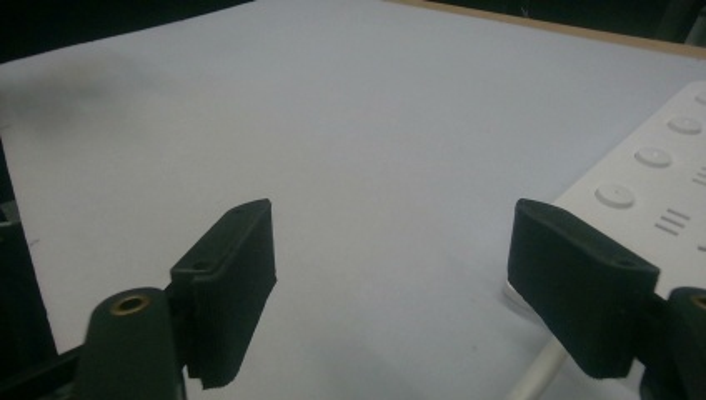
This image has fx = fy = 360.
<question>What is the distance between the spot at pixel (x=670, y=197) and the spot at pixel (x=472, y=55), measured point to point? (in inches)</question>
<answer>10.3 inches</answer>
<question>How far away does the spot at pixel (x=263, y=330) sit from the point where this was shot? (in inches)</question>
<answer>6.1 inches</answer>
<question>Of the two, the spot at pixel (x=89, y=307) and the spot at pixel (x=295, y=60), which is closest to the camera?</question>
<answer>the spot at pixel (x=89, y=307)</answer>
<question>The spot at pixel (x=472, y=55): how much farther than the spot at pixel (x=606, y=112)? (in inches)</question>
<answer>4.0 inches</answer>
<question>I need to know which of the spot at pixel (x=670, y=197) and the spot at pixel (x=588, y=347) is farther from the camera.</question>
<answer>the spot at pixel (x=670, y=197)</answer>
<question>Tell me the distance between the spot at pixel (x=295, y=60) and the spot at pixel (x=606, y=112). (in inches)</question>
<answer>11.6 inches</answer>
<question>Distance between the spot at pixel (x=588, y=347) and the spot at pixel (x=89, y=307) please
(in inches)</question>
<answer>7.8 inches</answer>
